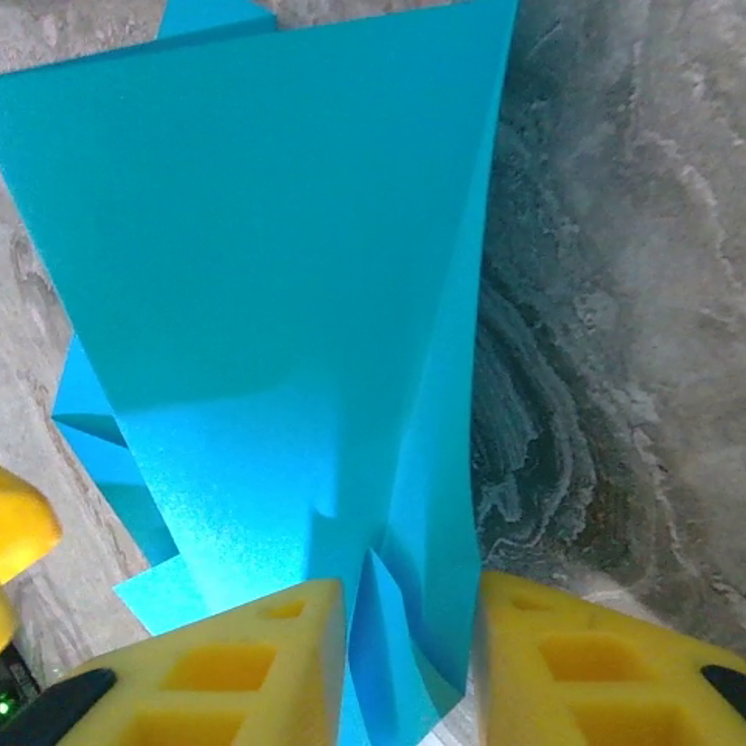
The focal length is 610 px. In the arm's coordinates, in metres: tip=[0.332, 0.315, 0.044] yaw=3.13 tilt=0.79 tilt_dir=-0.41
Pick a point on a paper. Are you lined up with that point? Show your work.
Paper: pixel (252, 209)
Where the gripper would land if lowered straight down: (427, 592)
Error right in the image: about -0.026 m
Error up in the image: about 0.061 m
Image right, in the arm's axes = (cos(yaw), sin(yaw)) = (cos(3.13), sin(3.13)) = (-1.000, 0.012)
Image up, in the arm's axes = (-sin(yaw), cos(yaw)) = (-0.012, -1.000)
Move = error right * image right + error up * image up = -0.026 * (-1.000, 0.012) + 0.061 * (-0.012, -1.000) = (0.025, -0.061) m
Goal = tip + move = (0.332, 0.315) + (0.025, -0.061) = (0.357, 0.254) m
Distance to move = sqrt(0.025^2 + (-0.061)^2) = 0.066 m
Lined up (within 0.02 m)? 0.066 >= 0.02, so no
